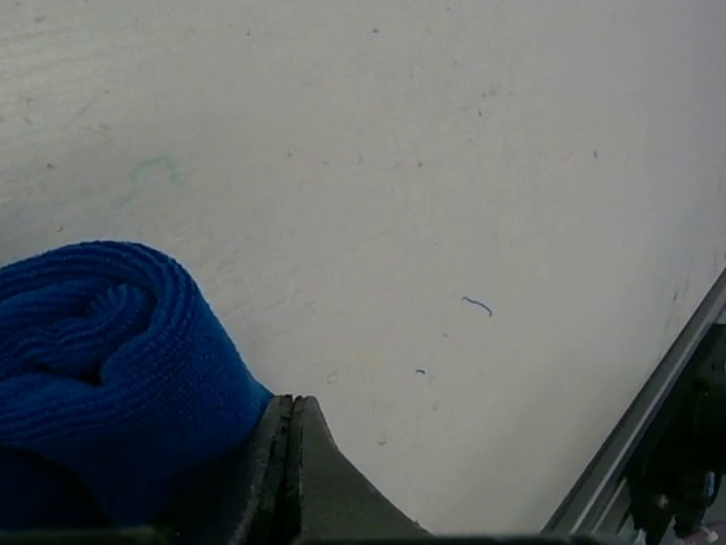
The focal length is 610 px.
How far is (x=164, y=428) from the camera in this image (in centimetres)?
10.1

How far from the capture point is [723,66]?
1.682ft

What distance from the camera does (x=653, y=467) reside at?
383mm

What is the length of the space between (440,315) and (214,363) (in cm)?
13.9

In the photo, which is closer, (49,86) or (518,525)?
(49,86)

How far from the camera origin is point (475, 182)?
25.2 centimetres

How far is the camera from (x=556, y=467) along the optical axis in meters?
0.315

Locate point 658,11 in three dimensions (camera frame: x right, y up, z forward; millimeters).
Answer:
(186, 164, 400)

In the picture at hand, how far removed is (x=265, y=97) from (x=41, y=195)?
70mm

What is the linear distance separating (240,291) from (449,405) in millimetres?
112

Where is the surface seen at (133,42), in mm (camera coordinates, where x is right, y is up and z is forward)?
(-55, 55, 144)

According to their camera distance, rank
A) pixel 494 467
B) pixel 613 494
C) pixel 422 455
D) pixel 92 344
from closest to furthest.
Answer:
pixel 92 344 < pixel 422 455 < pixel 494 467 < pixel 613 494

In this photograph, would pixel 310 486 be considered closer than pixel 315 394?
Yes

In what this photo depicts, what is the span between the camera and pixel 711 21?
48.2 cm

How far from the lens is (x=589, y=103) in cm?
32.9

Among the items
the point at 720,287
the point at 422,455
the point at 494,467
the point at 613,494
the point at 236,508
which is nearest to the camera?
the point at 236,508

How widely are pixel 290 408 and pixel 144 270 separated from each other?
4.5 centimetres

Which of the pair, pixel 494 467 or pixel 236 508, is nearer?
pixel 236 508

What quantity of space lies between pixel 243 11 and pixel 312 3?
27mm

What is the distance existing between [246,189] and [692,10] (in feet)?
1.374

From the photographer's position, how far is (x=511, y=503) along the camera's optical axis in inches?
11.09

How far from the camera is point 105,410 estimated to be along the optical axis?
0.097 metres

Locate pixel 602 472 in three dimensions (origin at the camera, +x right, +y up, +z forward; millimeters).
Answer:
(136, -115, 347)
